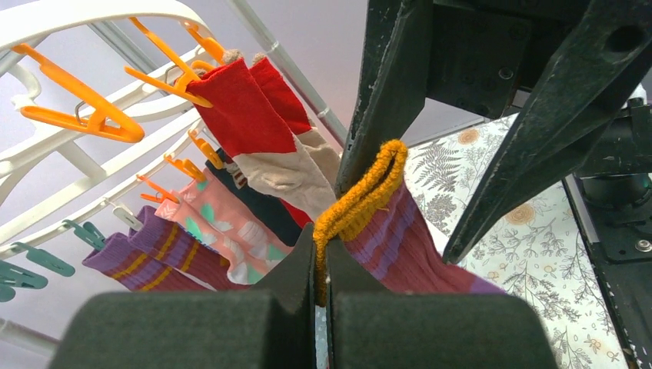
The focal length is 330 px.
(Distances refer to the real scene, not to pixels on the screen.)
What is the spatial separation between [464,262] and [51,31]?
1.712 feet

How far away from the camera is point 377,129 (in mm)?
135

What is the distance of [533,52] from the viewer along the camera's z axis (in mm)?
129

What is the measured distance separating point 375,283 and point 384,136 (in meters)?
0.08

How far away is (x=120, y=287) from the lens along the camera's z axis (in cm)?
64.6

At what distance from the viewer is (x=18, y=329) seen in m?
0.42

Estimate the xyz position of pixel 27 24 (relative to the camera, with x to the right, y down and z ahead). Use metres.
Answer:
(-0.152, -0.083, 0.166)

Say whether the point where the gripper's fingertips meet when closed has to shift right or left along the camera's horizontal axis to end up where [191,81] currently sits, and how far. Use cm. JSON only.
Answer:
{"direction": "left", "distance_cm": 9.2}

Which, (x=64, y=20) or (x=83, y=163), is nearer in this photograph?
(x=64, y=20)

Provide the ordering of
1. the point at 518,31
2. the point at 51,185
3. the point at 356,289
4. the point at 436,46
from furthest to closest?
1. the point at 51,185
2. the point at 436,46
3. the point at 518,31
4. the point at 356,289

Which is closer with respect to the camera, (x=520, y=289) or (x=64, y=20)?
(x=64, y=20)

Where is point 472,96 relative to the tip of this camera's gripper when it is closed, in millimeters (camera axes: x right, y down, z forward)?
(71, -63, 7)

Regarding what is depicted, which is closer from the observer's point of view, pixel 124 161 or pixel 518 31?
pixel 518 31

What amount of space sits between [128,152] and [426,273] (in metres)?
0.40

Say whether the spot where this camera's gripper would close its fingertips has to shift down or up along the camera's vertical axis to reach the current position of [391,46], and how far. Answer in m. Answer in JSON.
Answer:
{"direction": "up", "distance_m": 0.071}

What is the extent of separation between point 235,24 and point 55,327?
2.152 ft

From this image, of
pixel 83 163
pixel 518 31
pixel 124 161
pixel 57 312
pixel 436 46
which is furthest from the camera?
pixel 57 312

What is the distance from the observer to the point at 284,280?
0.08m

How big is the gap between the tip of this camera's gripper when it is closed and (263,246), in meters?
0.54

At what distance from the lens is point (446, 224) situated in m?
0.56

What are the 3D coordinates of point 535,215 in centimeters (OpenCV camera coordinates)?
(30.7, 4.0, 48.4)

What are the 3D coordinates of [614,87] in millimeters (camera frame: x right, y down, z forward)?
(95, -34, 108)

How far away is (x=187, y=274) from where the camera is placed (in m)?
0.61

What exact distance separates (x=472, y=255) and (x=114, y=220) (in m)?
0.57

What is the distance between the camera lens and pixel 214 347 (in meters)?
0.03

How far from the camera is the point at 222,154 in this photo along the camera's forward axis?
1.803ft

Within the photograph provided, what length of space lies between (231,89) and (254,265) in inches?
19.30
